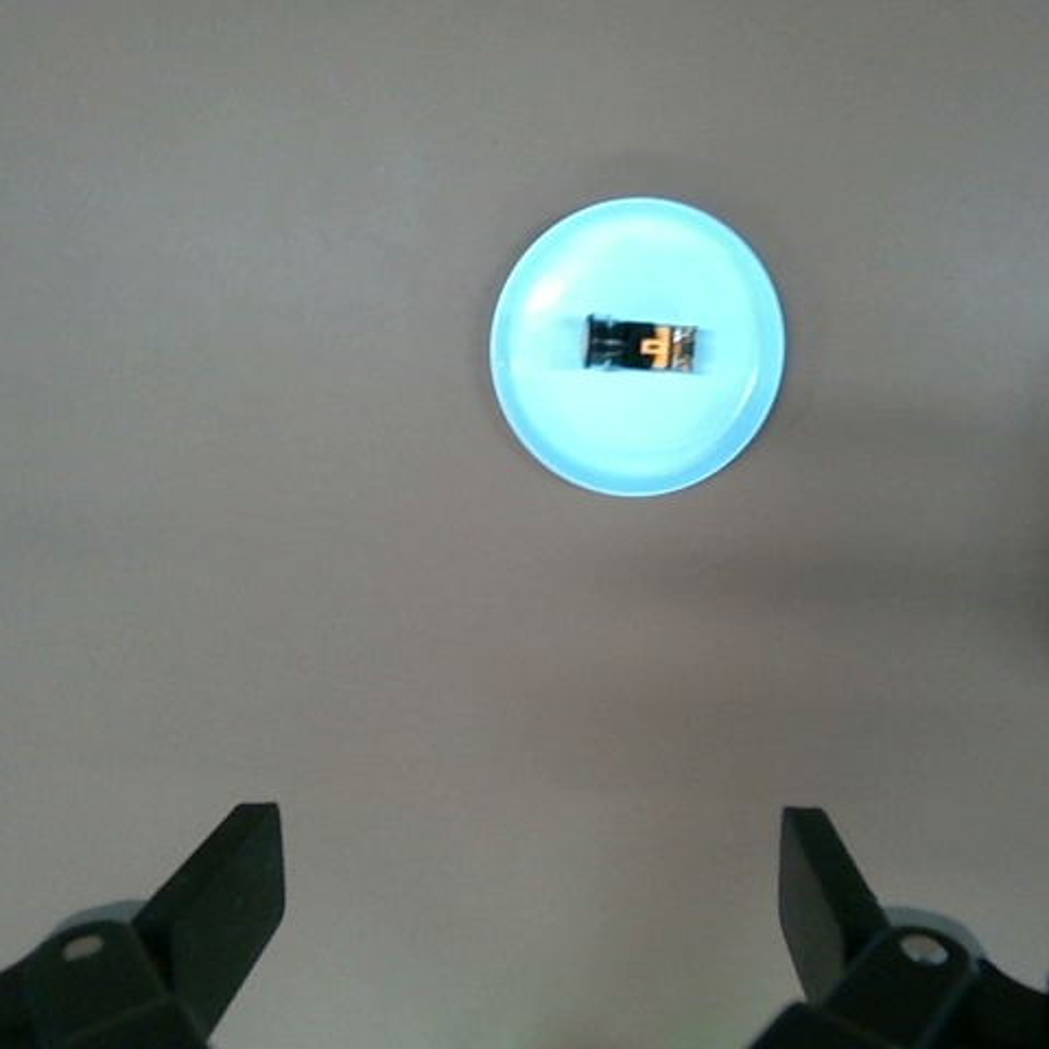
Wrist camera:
object width the light blue plate at <617, 431>: 18.5 cm
